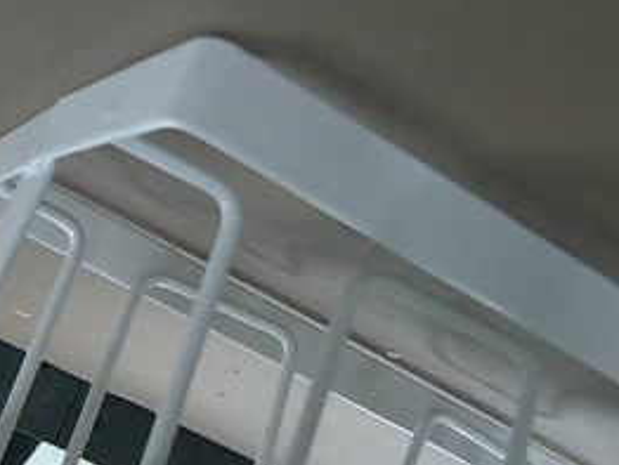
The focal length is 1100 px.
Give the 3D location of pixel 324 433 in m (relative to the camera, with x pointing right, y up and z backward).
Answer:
(0.006, -0.087, -0.491)

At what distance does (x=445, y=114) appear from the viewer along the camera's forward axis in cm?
15.0

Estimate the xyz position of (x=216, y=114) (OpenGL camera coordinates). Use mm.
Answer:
(-13, 16, -147)

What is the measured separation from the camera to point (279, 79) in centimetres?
15.2

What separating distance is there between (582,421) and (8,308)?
32.5 cm

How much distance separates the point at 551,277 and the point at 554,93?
0.158ft

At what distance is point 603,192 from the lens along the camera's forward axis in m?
0.156

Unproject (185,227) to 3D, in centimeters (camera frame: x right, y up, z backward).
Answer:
(-2.9, 0.1, -25.8)

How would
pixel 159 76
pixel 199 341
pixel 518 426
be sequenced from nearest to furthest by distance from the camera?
pixel 159 76 < pixel 199 341 < pixel 518 426

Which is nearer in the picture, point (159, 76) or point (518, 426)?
point (159, 76)

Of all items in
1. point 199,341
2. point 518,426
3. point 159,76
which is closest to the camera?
point 159,76

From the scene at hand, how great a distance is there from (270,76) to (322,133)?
11 mm

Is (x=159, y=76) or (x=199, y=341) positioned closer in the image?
(x=159, y=76)

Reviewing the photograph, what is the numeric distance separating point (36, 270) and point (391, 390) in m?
0.151

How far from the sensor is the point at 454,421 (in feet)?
0.940

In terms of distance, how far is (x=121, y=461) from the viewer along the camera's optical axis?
748 mm

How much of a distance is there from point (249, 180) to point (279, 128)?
0.054 meters

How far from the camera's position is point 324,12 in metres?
0.136

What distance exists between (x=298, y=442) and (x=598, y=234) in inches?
2.26

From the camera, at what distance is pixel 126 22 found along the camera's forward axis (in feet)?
0.523

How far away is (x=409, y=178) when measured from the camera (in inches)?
6.41

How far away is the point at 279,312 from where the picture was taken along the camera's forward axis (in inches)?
11.37
